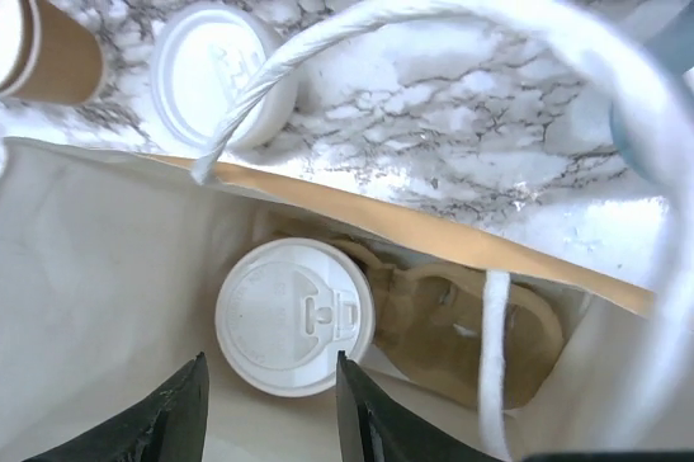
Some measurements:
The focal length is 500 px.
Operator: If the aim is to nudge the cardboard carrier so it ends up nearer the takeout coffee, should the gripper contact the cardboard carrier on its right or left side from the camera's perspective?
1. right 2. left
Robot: 1. right
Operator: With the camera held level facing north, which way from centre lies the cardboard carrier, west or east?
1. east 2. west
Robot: 1. east
